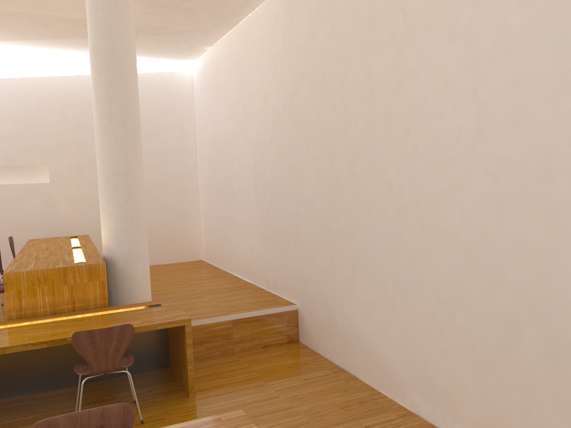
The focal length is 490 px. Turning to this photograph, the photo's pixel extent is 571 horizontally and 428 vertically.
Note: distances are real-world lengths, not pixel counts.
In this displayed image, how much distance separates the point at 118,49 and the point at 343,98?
2.20m

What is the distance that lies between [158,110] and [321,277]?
4.73 meters

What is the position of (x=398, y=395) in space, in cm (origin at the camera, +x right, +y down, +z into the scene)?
(80, 128, 348)

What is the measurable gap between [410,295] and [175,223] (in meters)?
5.46

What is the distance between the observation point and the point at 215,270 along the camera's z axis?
7.17 metres

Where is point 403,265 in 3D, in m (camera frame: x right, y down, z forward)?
(0.80, 0.35, 3.33)

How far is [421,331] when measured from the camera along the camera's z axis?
321cm

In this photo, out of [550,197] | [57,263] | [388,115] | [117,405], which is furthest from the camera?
[57,263]

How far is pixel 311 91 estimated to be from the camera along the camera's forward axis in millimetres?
4362

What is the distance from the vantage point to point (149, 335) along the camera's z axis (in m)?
4.31

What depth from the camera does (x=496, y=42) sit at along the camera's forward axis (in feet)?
8.25

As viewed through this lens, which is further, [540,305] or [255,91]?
[255,91]

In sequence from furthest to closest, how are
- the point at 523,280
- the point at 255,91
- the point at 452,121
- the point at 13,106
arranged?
1. the point at 13,106
2. the point at 255,91
3. the point at 452,121
4. the point at 523,280

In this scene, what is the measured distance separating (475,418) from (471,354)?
0.37 meters

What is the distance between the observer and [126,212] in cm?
465

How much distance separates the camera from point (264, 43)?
5279 mm

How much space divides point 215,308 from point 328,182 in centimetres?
176

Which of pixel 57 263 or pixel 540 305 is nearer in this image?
pixel 540 305

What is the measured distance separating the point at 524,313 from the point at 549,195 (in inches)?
23.9

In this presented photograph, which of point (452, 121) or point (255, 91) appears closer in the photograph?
point (452, 121)

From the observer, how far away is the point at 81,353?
3194 mm

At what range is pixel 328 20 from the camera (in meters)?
4.03

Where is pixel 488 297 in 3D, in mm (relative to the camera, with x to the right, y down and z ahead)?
(1099, 451, 2674)
